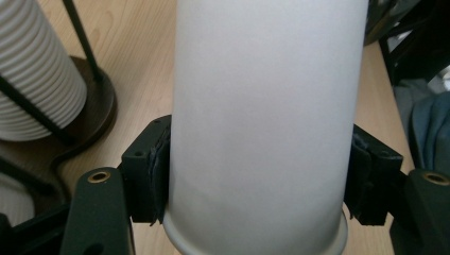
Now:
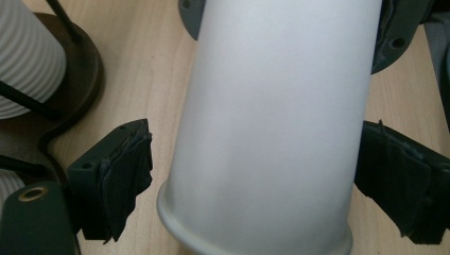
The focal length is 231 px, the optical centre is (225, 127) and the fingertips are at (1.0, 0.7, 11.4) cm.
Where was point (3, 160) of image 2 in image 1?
[20, 174]
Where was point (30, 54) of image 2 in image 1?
[59, 83]
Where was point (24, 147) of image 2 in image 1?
[38, 166]
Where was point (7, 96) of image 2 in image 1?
[38, 118]
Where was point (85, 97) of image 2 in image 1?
[98, 127]
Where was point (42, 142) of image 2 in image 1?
[54, 164]
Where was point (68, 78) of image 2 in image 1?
[85, 110]
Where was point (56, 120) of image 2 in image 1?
[70, 145]
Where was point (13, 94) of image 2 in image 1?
[42, 117]
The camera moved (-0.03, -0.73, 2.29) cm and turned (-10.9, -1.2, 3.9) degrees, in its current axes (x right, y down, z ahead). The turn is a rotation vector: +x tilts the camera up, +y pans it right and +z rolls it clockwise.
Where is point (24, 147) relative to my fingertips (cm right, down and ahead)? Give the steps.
In image 1: (38, 166)
Lens distortion: small
With the camera's turn undone = (38, 166) rotated by (10.9, 1.2, -3.9) degrees = (51, 133)
Disparity in x = 51 − 24 = 27 px
Pixels from centre = 51 − 225 = -174 px
Depth = (focal length × move right − pixels from centre × move ahead) / disparity = (231 × (-0.03) − (-174) × 2.29) / 27 = (-6.93 − (-398.46)) / 27 = 391.53 / 27 = 14.5 cm
Right of the camera = (x − centre x) × depth / focal length = (24 − 225) × 14.5 / 231 = -12.6 cm
Down from the camera = (y − centre y) × depth / focal length = (147 − 127) × 14.5 / 231 = 1.3 cm
From the fingertips = (right, down, depth) − fingertips = (-12.6, 1.3, 14.5) − (1.0, 0.7, 11.4) = (-13.6, 0.6, 3.1) cm
Is that point where the fingertips would close? no
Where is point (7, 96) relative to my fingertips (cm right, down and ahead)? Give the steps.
In image 1: (38, 118)
Lens distortion: small
With the camera's turn undone = (38, 118) rotated by (10.9, 1.2, -3.9) degrees = (41, 87)
Disparity in x = 41 − 7 = 34 px
Pixels from centre = 41 − 225 = -184 px
Depth = (focal length × move right − pixels from centre × move ahead) / disparity = (231 × (-0.03) − (-184) × 2.29) / 34 = (-6.93 − (-421.36)) / 34 = 414.43 / 34 = 12.2 cm
Right of the camera = (x − centre x) × depth / focal length = (7 − 225) × 12.2 / 231 = -11.5 cm
Down from the camera = (y − centre y) × depth / focal length = (96 − 127) × 12.2 / 231 = -1.6 cm
From the fingertips = (right, down, depth) − fingertips = (-11.5, -1.6, 12.2) − (1.0, 0.7, 11.4) = (-12.5, -2.3, 0.8) cm
Is that point where the fingertips would close? no
